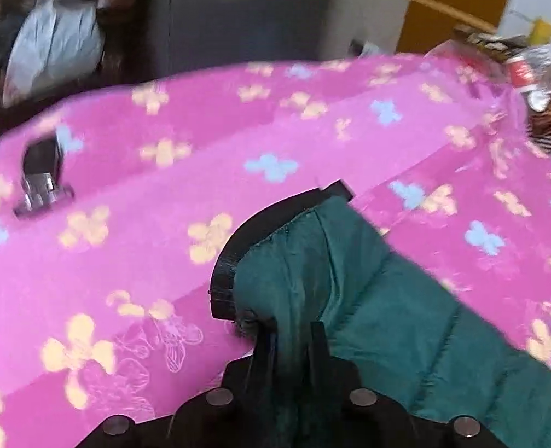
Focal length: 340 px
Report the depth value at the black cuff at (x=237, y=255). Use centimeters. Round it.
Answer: 13cm
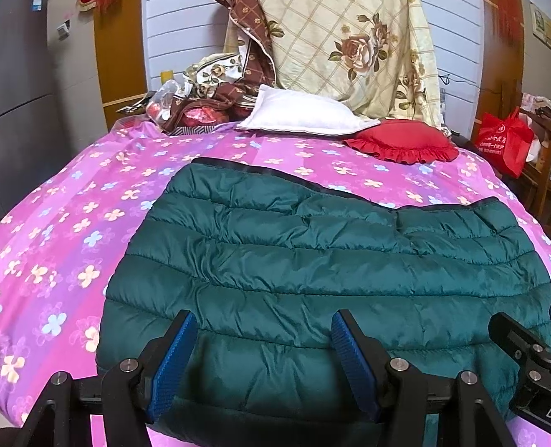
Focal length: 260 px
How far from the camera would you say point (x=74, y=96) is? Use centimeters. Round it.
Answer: 112cm
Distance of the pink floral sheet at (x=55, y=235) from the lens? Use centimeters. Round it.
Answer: 35cm
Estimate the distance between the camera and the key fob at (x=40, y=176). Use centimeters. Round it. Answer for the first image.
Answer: 21cm
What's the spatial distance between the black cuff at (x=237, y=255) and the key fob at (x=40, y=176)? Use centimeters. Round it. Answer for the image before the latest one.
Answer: 19cm
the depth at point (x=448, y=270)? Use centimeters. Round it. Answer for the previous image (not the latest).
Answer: 21cm
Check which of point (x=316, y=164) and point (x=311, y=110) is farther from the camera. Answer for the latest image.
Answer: Point (x=311, y=110)
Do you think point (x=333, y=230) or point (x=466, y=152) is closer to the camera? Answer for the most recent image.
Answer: Point (x=333, y=230)
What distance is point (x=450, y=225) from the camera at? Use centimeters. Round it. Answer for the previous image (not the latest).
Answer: 24cm
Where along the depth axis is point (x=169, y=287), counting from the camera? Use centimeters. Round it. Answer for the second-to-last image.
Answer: 18cm
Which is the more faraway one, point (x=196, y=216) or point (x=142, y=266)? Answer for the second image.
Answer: Point (x=196, y=216)
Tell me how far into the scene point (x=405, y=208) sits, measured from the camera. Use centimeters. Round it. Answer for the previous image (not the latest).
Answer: 24cm
